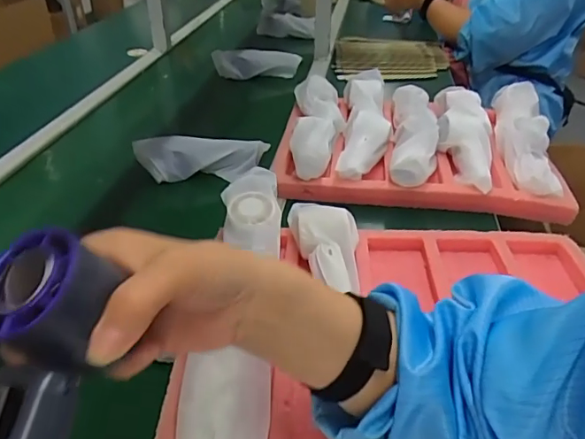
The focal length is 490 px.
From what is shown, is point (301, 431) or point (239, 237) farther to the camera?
point (239, 237)

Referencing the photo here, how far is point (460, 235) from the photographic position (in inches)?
23.46

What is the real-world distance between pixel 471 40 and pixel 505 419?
3.561 feet

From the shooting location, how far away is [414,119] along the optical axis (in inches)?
30.75

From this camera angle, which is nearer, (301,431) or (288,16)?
(301,431)

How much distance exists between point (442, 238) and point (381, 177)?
16.2 cm

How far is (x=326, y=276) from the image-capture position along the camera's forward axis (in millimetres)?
509

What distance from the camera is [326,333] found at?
0.304m

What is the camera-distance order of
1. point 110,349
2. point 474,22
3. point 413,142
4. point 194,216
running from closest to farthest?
1. point 110,349
2. point 413,142
3. point 194,216
4. point 474,22

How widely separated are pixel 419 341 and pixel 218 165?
50.2 cm

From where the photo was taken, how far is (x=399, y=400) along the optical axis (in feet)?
1.020

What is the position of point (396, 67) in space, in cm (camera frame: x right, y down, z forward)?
(24.9, -36.1, 117.6)

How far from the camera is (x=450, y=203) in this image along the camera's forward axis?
0.685 meters

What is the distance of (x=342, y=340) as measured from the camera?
0.309 metres

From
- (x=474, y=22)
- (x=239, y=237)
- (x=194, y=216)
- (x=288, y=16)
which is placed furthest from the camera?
(x=288, y=16)

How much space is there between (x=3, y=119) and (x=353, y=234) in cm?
98.5

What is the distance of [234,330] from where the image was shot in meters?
0.283

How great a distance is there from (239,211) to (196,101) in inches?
26.92

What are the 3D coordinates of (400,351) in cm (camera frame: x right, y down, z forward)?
(7.1, 8.7, 32.4)

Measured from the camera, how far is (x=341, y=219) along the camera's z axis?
0.557 metres

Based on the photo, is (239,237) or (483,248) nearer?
(239,237)

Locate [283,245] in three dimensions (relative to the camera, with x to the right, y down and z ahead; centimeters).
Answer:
(-1.1, 3.2, 60.2)

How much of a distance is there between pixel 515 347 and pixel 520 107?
69.0 centimetres
